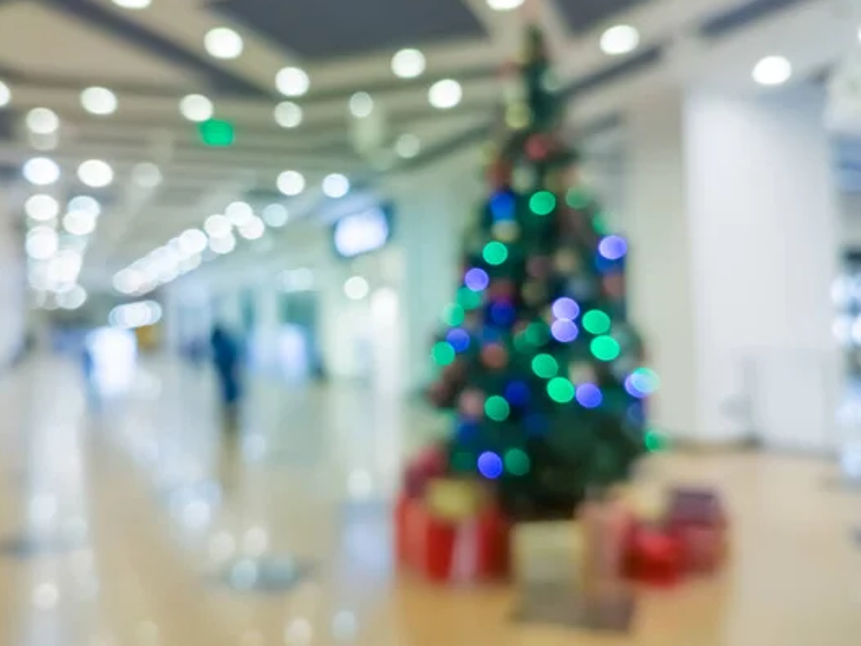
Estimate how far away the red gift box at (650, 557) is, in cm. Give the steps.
Edge pixels: (623, 558), (685, 558)
Physical size ≈ 30.1 cm
Apparent size = 685 − 623 = 62 px
Focal length ≈ 940 px
Depth = focal length × physical size / apparent size = 940 × 30.1 / 62 = 456.4 cm
